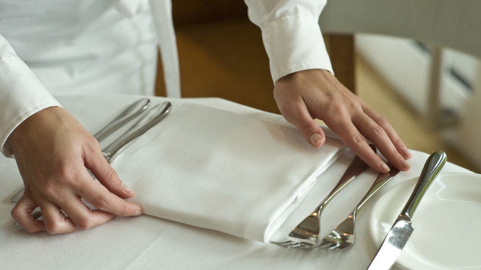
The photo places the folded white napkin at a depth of 73 centimetres.
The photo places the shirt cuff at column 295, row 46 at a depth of 88 centimetres.
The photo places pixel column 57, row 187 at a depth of 71 centimetres.
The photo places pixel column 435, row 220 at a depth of 66 centimetres.
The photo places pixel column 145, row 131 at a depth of 81 centimetres.
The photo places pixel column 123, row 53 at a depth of 115 centimetres.
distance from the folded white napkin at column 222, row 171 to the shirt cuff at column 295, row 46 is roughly 23 centimetres
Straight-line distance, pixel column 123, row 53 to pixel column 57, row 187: 48 centimetres.
